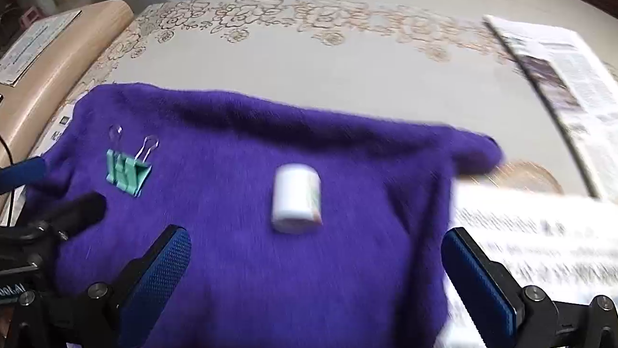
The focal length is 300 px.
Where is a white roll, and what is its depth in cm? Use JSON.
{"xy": [295, 209], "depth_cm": 16.1}
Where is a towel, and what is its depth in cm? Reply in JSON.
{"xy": [280, 336], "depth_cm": 14.3}
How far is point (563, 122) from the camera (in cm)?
20.8
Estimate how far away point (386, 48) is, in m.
0.286
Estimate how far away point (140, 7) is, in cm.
130.1
